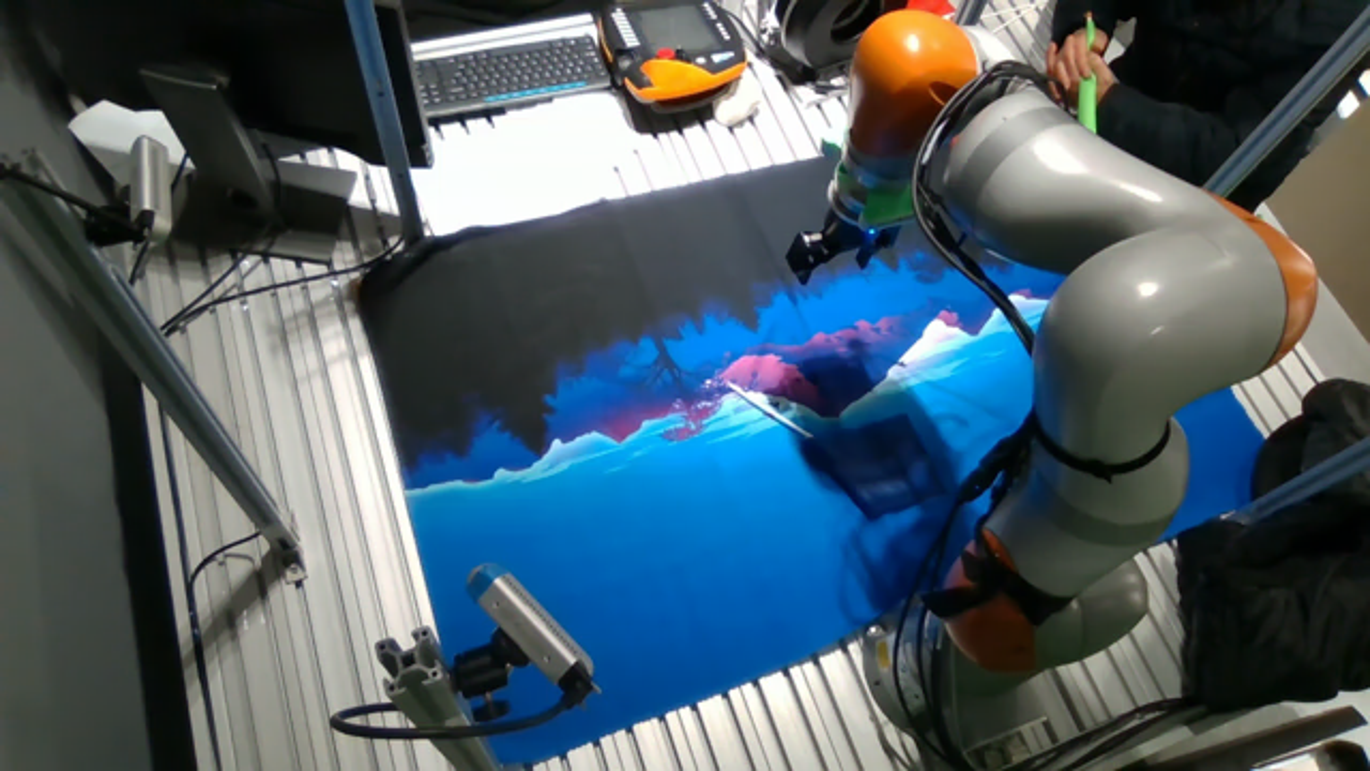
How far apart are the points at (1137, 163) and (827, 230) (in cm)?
46.1
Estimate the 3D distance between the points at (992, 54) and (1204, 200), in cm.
30.7
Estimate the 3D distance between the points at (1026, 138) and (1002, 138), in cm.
2.1
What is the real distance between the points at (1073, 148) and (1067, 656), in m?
0.489
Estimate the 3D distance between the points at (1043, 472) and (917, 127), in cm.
37.3
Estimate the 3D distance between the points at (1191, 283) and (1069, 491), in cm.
22.3
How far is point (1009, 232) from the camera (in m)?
0.851
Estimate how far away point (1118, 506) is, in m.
0.831
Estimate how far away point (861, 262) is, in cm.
134.7
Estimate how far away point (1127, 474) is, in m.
0.797
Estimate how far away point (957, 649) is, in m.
0.984
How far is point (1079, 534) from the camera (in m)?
0.868
